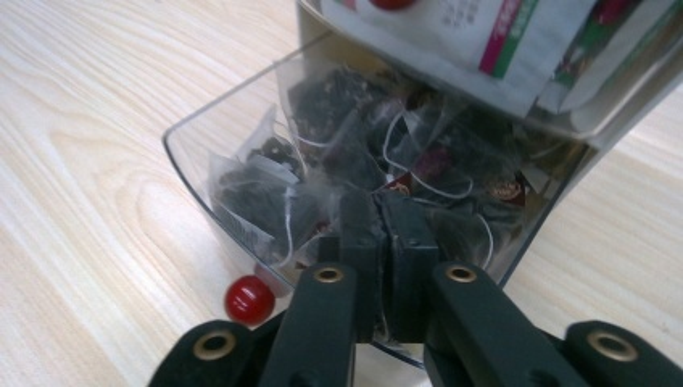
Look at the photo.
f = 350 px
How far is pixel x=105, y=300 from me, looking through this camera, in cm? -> 17.5 cm.
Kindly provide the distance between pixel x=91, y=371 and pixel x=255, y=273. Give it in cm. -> 10.7 cm.
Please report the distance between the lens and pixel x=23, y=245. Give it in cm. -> 19.1 cm.
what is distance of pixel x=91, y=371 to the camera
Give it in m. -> 0.157 m.
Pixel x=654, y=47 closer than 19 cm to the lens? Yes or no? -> Yes.
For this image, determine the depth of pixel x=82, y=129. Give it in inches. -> 9.5 in.
